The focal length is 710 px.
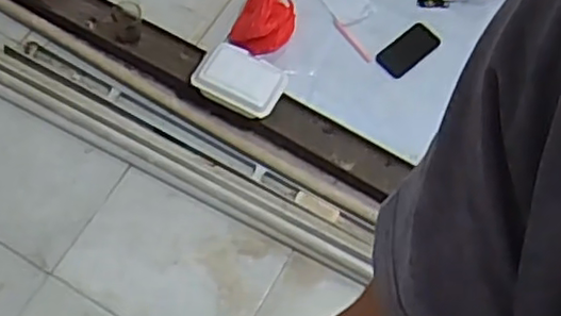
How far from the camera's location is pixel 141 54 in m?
1.609

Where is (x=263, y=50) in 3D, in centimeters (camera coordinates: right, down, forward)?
(-3.9, -24.5, 161.0)

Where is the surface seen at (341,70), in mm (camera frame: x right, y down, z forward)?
(140, -202, 1634)

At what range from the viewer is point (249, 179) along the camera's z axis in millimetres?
1512

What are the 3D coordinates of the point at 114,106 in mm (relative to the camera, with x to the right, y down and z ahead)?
(-371, -114, 1572)

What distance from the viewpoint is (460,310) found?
0.303m

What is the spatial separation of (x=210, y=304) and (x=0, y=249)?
446 mm

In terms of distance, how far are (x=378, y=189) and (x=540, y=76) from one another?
1293mm

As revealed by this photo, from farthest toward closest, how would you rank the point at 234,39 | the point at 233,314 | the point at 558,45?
the point at 234,39
the point at 233,314
the point at 558,45

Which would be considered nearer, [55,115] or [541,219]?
[541,219]

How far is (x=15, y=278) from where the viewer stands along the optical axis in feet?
4.685

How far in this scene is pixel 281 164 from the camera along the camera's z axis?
1536 millimetres

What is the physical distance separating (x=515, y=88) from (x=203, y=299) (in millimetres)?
1257

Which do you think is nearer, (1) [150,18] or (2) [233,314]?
(2) [233,314]

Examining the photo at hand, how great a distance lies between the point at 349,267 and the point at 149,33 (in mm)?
698

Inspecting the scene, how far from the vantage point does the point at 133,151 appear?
60.15 inches

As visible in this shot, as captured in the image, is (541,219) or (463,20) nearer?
(541,219)

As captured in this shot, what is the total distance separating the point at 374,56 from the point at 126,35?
1.908ft

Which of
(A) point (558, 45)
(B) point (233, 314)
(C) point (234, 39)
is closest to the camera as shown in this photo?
(A) point (558, 45)

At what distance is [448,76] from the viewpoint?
5.304ft

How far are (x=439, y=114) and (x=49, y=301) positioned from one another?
922mm

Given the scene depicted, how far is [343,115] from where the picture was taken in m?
1.579

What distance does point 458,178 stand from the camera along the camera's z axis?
0.299 metres
